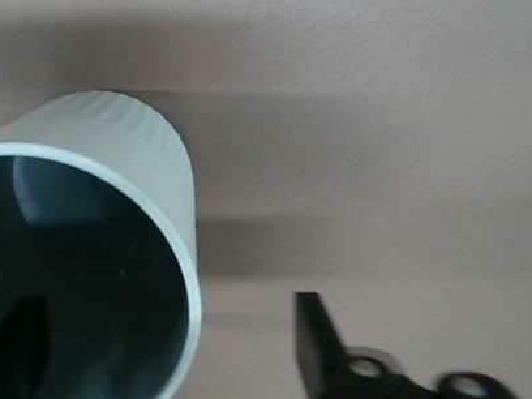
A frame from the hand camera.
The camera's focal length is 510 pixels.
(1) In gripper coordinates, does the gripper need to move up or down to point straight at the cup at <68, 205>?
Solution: Up.
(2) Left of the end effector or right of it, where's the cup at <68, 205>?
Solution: Left.
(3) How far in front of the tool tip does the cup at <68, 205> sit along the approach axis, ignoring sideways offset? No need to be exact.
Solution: 0.05 metres.
